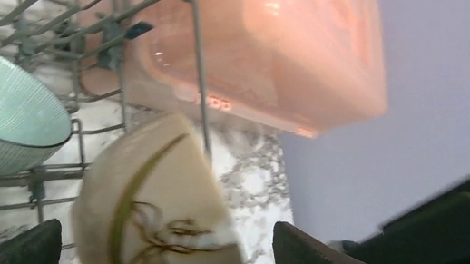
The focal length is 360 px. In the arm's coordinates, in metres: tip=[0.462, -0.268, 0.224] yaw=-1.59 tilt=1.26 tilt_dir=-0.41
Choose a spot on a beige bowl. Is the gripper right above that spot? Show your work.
Beige bowl: pixel (161, 234)
Going straight down, the gripper lands at: (166, 228)
Offset right in the picture ≈ -0.009 m
Offset up in the picture ≈ -0.003 m
Picture right, in the arm's axes = (cos(yaw), sin(yaw)) = (cos(-1.59), sin(-1.59)) = (-0.019, -1.000)
Picture up, in the arm's axes = (-sin(yaw), cos(yaw)) = (1.000, -0.019)
Move = offset right × picture right + offset up × picture up = -0.009 × (-0.019, -1.000) + (-0.003) × (1.000, -0.019) = (-0.003, 0.009) m
Target = tip + move = (0.462, -0.268) + (-0.003, 0.009) = (0.459, -0.259) m
Length of the move = √((-0.003)² + 0.009²) = 0.009 m
Lined up (within 0.02 m)? 0.009 < 0.02, so yes
